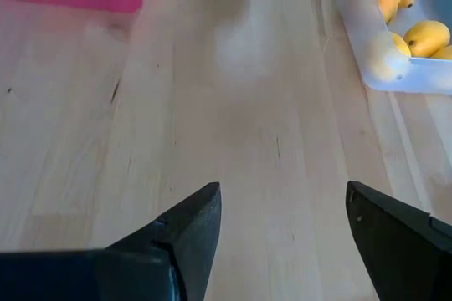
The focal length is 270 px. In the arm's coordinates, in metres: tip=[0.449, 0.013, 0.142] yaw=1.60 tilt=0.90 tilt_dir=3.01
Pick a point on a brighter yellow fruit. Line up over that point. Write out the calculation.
Brighter yellow fruit: pixel (427, 38)
Going straight down, the gripper lands at: (235, 252)
Error right in the picture ≈ 0.233 m
Error up in the picture ≈ 0.265 m
Picture right, in the arm's axes = (cos(yaw), sin(yaw)) = (cos(1.60), sin(1.60)) = (-0.029, 1.000)
Picture up, in the arm's axes = (-sin(yaw), cos(yaw)) = (-1.000, -0.029)
Move = error right * picture right + error up * picture up = 0.233 * (-0.029, 1.000) + 0.265 * (-1.000, -0.029) = (-0.272, 0.225) m
New position = tip + move = (0.449, 0.013) + (-0.272, 0.225) = (0.177, 0.238) m
Length of the move = sqrt((-0.272)^2 + 0.225^2) = 0.353 m
Already lined up (within 0.02 m)? 0.353 >= 0.02, so no
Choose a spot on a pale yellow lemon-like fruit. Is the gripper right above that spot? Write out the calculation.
Pale yellow lemon-like fruit: pixel (399, 41)
Going straight down, the gripper lands at: (235, 252)
Error right in the picture ≈ 0.180 m
Error up in the picture ≈ 0.238 m
Picture right, in the arm's axes = (cos(yaw), sin(yaw)) = (cos(1.60), sin(1.60)) = (-0.029, 1.000)
Picture up, in the arm's axes = (-sin(yaw), cos(yaw)) = (-1.000, -0.029)
Move = error right * picture right + error up * picture up = 0.180 * (-0.029, 1.000) + 0.238 * (-1.000, -0.029) = (-0.243, 0.173) m
New position = tip + move = (0.449, 0.013) + (-0.243, 0.173) = (0.206, 0.186) m
Length of the move = sqrt((-0.243)^2 + 0.173^2) = 0.298 m
Lined up (within 0.02 m)? 0.298 >= 0.02, so no
